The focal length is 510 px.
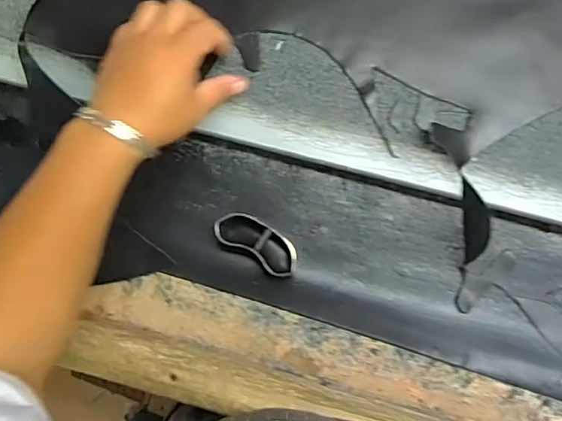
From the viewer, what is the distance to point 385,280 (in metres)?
0.472

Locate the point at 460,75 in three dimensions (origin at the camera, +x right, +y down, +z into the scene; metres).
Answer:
(0.153, -0.115, 0.437)

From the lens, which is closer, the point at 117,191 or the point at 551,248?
the point at 117,191

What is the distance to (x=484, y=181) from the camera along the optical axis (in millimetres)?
435

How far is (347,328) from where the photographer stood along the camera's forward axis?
1.520ft

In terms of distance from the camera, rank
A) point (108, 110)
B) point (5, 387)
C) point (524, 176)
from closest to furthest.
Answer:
point (5, 387)
point (108, 110)
point (524, 176)

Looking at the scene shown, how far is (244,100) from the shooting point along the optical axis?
1.494ft

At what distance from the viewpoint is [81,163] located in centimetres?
35.7

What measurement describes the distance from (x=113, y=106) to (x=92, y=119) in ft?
0.058

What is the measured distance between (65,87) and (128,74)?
5.27 inches

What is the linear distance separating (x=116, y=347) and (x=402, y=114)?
0.322 metres

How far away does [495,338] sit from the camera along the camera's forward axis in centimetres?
45.4

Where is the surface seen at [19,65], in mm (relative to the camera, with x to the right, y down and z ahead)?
(-247, -137, 472)

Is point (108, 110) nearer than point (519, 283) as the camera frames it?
Yes

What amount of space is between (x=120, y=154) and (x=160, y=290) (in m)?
0.160

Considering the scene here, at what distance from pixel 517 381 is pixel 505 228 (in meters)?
0.133

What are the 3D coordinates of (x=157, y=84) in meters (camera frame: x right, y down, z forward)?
(-0.092, -0.094, 0.376)

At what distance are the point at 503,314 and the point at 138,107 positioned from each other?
0.359m

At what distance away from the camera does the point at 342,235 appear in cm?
47.9

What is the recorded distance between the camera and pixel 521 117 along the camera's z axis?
432 millimetres

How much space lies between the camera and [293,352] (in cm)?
46.4

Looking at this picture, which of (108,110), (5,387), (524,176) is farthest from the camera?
(524,176)
